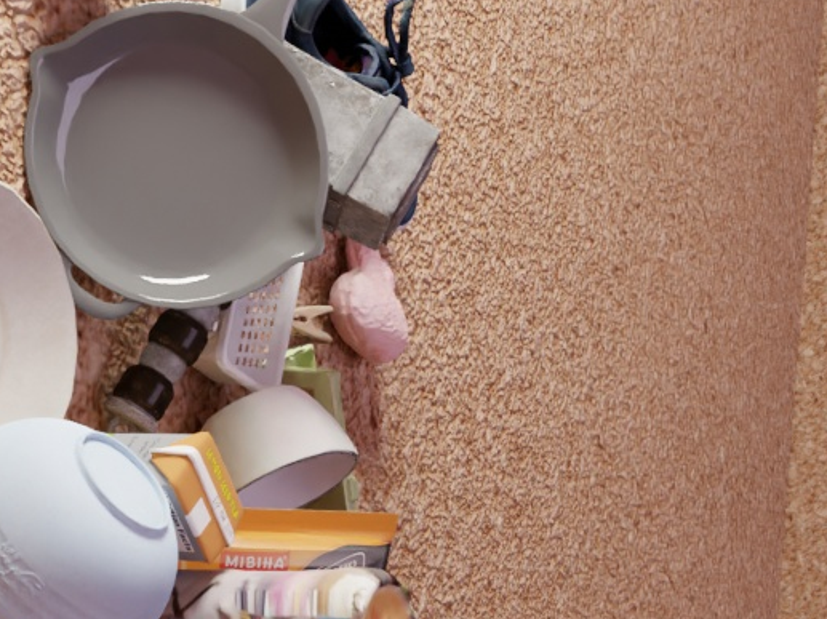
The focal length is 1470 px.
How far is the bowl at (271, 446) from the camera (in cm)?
105.7
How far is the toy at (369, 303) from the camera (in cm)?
124.9
